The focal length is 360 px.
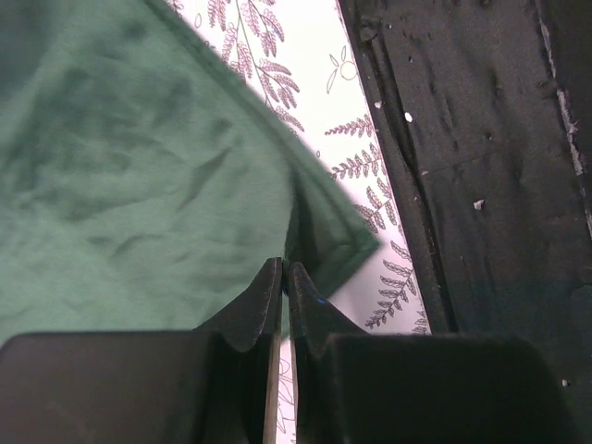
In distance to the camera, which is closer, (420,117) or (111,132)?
(420,117)

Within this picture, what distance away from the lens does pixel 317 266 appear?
175mm

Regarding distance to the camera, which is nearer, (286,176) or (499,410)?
(499,410)

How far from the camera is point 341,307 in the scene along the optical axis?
179 mm

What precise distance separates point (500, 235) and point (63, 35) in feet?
0.80

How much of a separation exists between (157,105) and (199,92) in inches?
0.90

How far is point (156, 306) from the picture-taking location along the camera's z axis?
199mm

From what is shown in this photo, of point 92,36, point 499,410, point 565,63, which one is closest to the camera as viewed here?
point 499,410

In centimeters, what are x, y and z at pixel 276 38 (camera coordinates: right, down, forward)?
(-0.6, -9.0, 17.4)

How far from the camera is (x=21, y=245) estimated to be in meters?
0.22

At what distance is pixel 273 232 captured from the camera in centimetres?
17.7

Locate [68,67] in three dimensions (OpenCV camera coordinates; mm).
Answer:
(-118, -85, 193)

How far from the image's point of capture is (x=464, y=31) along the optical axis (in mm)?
156

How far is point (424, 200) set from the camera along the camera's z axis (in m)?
0.17

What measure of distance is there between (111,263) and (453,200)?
0.18 m

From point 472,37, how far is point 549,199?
78mm

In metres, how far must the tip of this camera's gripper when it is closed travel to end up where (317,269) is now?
0.03

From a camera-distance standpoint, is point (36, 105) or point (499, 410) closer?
point (499, 410)

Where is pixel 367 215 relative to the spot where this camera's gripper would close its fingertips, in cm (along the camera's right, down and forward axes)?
(3.9, -2.2, 2.3)

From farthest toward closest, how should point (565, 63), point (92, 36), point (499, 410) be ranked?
1. point (92, 36)
2. point (565, 63)
3. point (499, 410)

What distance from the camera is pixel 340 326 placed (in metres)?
0.08

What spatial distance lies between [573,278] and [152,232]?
7.91 inches

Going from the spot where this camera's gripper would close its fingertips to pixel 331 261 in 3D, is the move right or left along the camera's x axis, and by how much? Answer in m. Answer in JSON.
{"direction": "right", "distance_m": 0.022}

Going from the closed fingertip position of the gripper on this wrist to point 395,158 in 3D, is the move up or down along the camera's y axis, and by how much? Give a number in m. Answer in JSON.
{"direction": "up", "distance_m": 0.049}

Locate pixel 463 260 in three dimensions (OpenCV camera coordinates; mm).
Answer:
(80, 16, 165)

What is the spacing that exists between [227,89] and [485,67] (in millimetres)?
119

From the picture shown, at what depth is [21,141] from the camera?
0.677 ft
